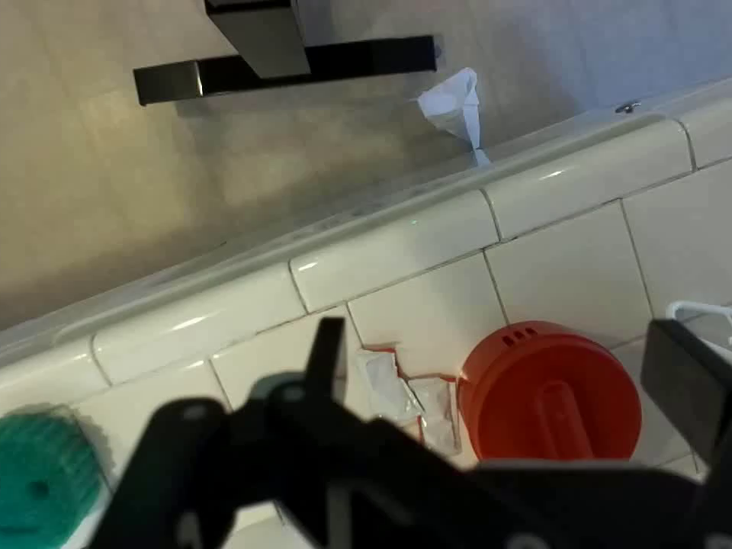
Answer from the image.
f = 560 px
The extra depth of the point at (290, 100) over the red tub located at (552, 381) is 878 millimetres.
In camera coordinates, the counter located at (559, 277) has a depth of 424 millimetres.
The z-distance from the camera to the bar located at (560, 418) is 368 millimetres.
